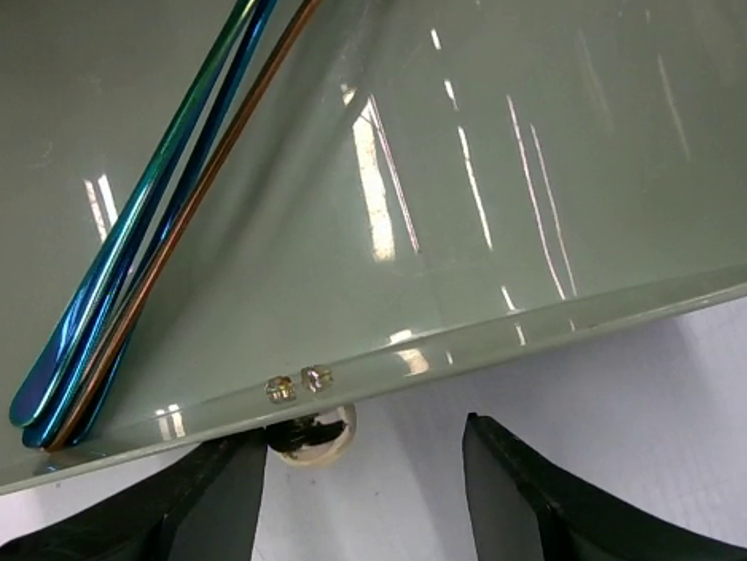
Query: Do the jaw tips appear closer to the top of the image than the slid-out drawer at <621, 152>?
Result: no
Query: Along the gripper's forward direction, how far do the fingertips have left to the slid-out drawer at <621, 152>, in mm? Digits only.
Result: 67
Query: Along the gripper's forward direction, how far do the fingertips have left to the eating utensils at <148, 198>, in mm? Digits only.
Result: 56
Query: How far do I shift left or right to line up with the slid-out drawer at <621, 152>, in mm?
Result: 70 right
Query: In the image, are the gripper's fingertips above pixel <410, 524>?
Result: yes
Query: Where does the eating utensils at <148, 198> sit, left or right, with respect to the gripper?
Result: left
